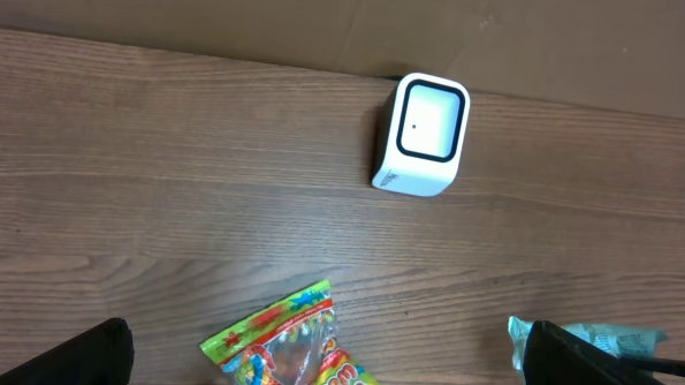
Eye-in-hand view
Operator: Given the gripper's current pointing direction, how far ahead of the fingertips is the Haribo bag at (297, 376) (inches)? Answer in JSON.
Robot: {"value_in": 7.0}
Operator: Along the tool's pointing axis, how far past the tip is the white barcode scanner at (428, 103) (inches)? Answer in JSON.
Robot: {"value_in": 14.0}
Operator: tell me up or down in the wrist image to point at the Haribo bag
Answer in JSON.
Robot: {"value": "down"}
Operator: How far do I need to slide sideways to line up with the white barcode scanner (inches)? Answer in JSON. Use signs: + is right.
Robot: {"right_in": 4.6}
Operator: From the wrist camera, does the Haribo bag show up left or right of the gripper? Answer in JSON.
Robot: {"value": "left"}
